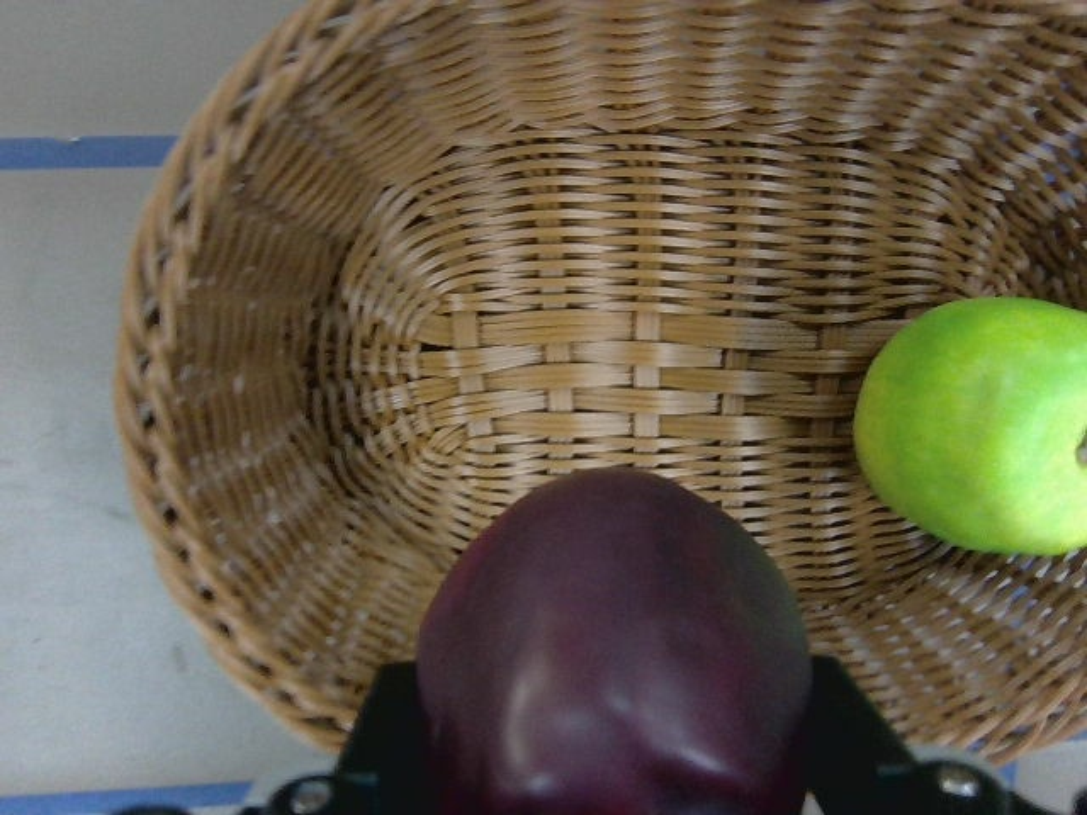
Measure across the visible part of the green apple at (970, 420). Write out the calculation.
Real size ≈ 7.5 cm
Opposite edges: (970, 299), (970, 547)
Apparent size = 547 − 299 = 248 px
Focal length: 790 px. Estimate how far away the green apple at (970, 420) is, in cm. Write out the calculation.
Distance from the camera = focal length × real size ÷ apparent size = 790 × 7.5 ÷ 248 = 23.9 cm
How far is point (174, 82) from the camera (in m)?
0.253
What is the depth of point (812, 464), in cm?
28.8
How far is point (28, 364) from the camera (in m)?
0.265
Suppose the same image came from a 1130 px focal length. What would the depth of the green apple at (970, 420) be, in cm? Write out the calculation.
Distance from the camera = focal length × real size ÷ apparent size = 1130 × 7.5 ÷ 248 = 34.2 cm
